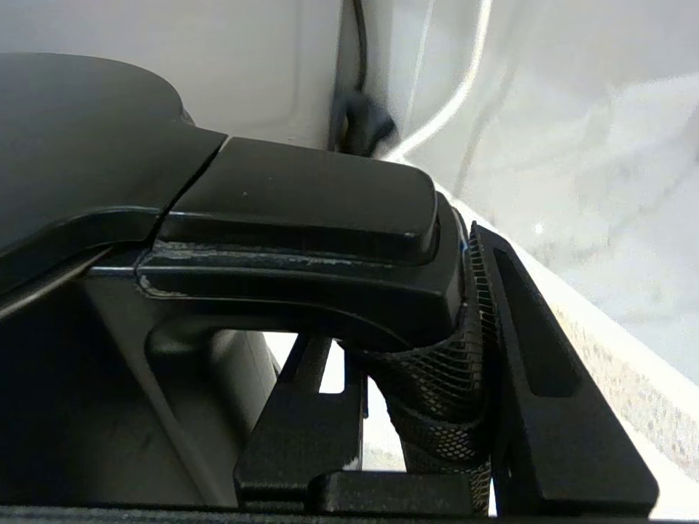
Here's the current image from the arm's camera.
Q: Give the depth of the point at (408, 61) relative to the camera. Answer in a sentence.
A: The point at (408, 61) has a depth from the camera of 404 mm.
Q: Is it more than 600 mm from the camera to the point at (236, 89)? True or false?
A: false
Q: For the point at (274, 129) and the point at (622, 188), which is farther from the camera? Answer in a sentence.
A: Of the two, the point at (274, 129) and the point at (622, 188), the farther is the point at (274, 129).
